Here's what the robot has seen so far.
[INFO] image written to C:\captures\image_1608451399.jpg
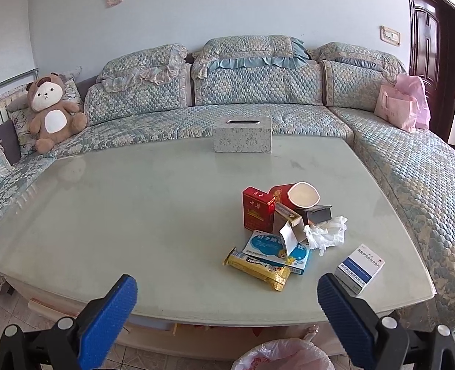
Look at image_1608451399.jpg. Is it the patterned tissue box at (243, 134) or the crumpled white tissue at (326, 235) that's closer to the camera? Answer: crumpled white tissue
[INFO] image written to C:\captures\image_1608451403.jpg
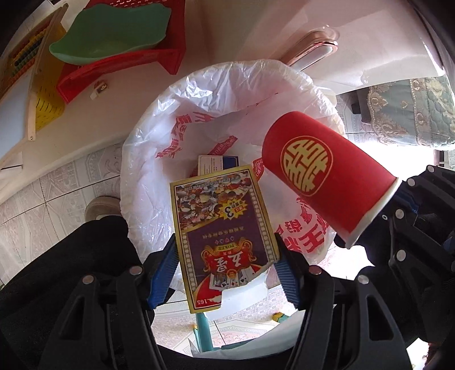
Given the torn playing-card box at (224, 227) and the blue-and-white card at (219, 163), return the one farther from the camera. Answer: blue-and-white card
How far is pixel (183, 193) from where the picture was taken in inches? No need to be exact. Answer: 5
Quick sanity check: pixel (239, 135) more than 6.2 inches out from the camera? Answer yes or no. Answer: Yes.
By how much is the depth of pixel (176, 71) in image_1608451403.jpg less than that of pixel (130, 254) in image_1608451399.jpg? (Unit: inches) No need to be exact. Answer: 9
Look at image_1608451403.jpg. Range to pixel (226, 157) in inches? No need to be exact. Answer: 14
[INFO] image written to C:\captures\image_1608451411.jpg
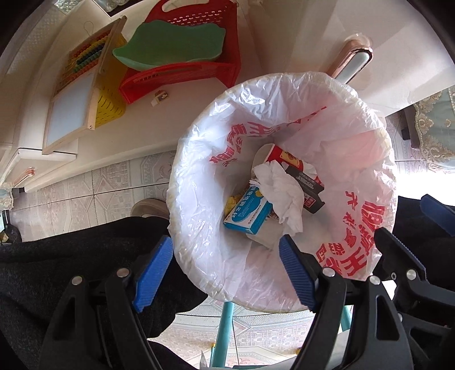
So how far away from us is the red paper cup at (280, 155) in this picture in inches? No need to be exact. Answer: 11
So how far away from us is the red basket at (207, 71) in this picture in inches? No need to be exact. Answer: 9
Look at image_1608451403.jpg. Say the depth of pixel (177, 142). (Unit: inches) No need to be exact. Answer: 8
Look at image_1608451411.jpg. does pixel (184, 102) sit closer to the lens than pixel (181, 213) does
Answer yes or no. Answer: No.
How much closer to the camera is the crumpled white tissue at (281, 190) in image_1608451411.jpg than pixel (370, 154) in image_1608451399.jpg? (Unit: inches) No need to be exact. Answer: 24
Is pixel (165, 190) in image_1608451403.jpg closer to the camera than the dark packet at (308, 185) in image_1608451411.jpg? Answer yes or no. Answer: Yes.
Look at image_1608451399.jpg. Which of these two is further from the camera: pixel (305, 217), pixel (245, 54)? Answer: pixel (245, 54)
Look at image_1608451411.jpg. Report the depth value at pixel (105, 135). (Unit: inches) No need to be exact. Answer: 13
